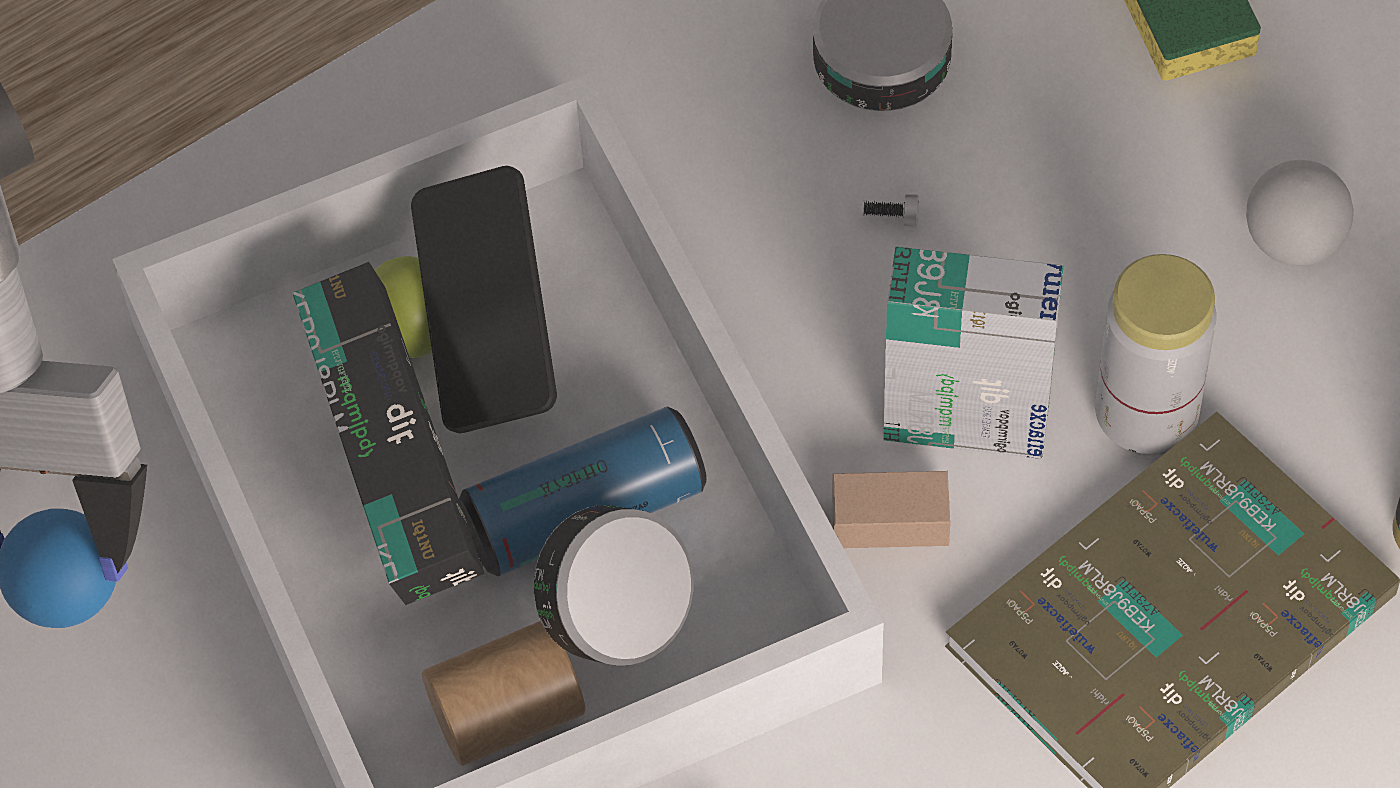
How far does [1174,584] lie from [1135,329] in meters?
0.152

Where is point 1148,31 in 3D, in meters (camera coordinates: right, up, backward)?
(0.274, 0.222, -2.212)

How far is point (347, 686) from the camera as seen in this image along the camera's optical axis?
2026 millimetres

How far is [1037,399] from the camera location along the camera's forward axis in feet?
6.655

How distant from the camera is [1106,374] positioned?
80.29 inches

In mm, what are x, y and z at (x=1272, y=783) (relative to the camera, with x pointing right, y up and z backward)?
(314, -213, -1982)

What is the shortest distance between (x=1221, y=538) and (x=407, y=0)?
125.3cm

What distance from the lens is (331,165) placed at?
2205mm

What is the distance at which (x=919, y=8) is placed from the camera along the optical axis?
2206 mm

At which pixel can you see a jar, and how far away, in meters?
(1155, 353), 1.988 meters

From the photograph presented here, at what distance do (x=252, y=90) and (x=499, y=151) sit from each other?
946 mm

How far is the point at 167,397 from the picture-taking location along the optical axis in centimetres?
210.0

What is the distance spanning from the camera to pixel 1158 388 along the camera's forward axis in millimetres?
2015

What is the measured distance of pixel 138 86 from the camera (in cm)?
305.0

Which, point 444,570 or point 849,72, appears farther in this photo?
point 849,72

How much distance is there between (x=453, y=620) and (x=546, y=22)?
41.8 cm

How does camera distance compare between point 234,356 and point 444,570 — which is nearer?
point 444,570
